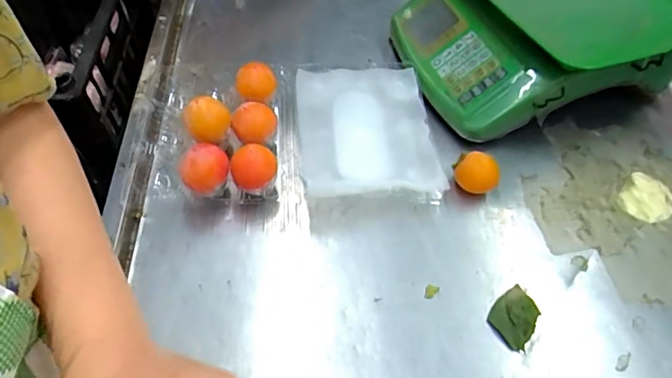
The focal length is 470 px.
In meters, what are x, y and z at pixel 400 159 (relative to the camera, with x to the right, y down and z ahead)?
(0.071, -0.032, 0.516)

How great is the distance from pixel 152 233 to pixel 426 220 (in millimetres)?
275

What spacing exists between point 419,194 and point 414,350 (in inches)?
6.07

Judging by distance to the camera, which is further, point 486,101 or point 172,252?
point 486,101

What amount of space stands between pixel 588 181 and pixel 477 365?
0.824ft

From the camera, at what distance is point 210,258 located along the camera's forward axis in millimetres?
452

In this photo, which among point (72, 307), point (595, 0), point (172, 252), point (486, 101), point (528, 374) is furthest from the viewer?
point (595, 0)

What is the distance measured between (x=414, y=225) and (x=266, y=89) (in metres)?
0.221

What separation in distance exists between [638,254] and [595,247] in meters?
0.042

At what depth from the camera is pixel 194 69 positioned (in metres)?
0.580

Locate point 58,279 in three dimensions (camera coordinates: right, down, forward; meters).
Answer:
(-0.144, 0.047, 0.245)

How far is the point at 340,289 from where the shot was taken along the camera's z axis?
0.439 metres

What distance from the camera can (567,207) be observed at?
1.638 feet

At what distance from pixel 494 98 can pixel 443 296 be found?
0.223 metres

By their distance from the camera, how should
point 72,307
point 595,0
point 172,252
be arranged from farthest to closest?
point 595,0 → point 172,252 → point 72,307

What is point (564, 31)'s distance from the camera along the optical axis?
39.48 inches

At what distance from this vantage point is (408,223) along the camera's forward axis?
19.07 inches

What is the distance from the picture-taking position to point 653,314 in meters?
0.432

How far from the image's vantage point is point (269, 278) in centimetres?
44.0

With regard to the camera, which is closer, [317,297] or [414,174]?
[317,297]

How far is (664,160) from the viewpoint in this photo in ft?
1.769

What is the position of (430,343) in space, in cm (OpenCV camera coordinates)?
(8.2, 13.4, 41.0)
